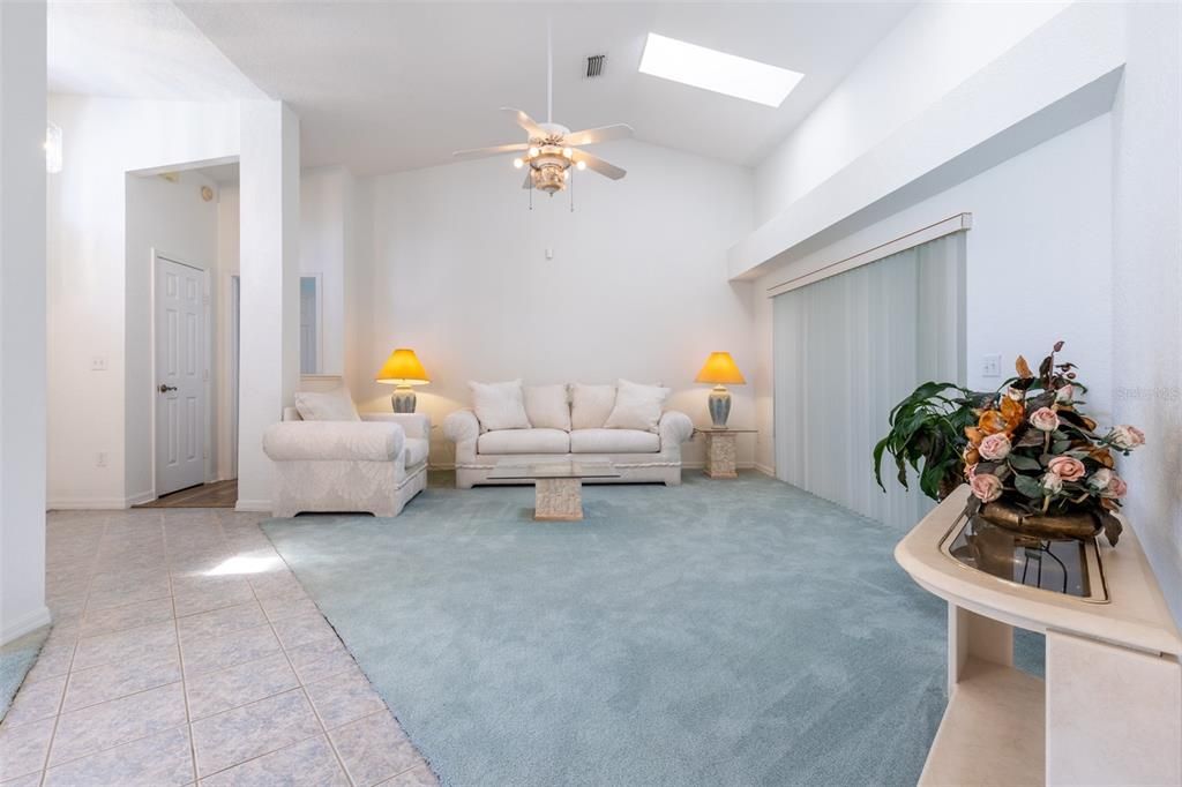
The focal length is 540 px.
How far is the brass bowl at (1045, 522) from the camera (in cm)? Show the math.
Edges: (977, 512), (1101, 527)
Physical size: about 24.5 cm
Size in the image = sqrt((1101 - 977)^2 + (527 - 512)^2) = 125 px
Depth = focal length * physical size / size in the image = 540 * 24.5 / 125 = 105.8 cm
